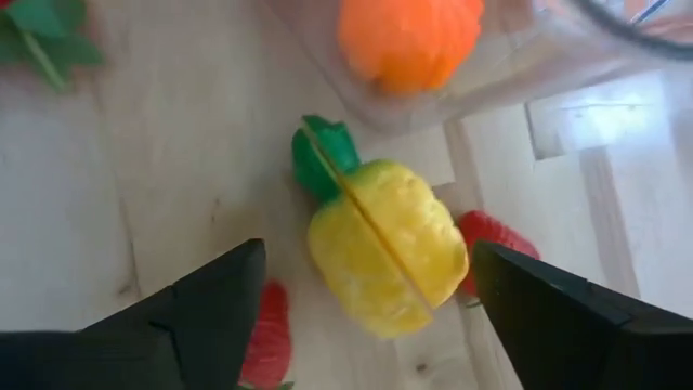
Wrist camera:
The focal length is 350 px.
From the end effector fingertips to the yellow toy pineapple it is 0.2 inches.
